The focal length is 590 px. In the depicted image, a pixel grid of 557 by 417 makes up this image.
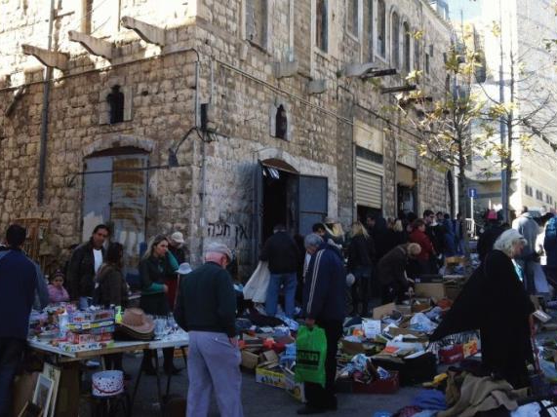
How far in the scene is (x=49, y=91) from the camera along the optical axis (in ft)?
42.0

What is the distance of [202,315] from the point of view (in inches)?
172

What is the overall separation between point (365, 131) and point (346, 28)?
113 inches

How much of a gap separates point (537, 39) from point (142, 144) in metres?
22.3

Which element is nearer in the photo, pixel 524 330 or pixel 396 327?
pixel 524 330

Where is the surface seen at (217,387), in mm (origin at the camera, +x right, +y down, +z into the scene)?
(-454, 1323, 4376)

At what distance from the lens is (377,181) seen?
1782 cm

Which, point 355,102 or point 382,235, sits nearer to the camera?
point 382,235

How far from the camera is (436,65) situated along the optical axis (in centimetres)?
2312

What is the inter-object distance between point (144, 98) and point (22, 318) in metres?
7.07

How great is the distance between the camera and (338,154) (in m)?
15.4

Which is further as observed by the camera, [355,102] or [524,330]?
[355,102]

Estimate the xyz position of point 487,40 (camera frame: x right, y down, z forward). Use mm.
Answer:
(11274, -9089, 32084)

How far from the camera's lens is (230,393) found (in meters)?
4.38

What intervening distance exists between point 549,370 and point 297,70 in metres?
8.60

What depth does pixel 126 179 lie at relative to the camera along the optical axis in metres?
11.3

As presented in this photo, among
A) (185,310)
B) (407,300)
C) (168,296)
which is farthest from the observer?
(407,300)

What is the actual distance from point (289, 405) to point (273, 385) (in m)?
0.67

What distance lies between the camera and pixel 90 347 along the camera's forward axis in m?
4.67

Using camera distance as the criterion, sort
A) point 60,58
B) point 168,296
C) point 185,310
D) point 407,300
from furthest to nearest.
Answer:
1. point 60,58
2. point 407,300
3. point 168,296
4. point 185,310

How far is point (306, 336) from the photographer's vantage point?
5498 millimetres

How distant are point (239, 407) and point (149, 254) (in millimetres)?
2835

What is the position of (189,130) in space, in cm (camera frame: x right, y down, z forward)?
(-159, -141, 1059)
